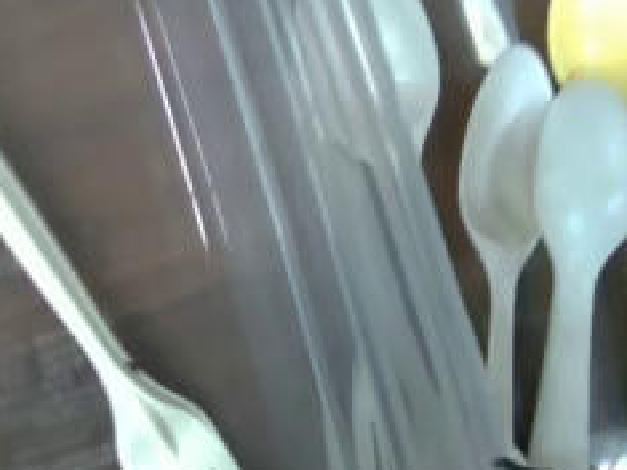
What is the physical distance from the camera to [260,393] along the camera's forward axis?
9.64 inches

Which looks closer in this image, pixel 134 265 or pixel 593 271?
pixel 134 265

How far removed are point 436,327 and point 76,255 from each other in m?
0.106

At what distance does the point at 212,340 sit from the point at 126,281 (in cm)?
2.9

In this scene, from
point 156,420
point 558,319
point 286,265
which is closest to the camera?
point 156,420

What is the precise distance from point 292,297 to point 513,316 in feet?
0.222

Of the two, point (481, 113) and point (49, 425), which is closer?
point (49, 425)

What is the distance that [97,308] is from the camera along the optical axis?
0.767 feet

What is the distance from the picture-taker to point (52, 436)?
9.06 inches

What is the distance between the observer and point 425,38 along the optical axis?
0.808ft

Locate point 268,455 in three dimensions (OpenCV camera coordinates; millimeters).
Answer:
(-13, 62, 245)

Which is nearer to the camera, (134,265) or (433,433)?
(134,265)

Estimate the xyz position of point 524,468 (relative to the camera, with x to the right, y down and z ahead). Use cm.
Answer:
(6.0, 6.8, 26.0)

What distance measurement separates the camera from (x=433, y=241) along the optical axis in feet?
0.851

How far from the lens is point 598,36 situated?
258 millimetres

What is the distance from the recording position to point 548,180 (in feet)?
0.843

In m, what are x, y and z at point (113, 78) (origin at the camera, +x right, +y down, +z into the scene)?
(-0.056, -0.043, 0.236)

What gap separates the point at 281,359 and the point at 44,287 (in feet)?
0.227

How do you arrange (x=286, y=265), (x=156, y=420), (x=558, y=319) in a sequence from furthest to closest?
1. (x=558, y=319)
2. (x=286, y=265)
3. (x=156, y=420)

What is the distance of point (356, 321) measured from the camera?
25.3 centimetres

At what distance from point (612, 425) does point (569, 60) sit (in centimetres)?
11.0

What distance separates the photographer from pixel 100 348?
228mm

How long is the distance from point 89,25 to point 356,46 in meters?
0.077
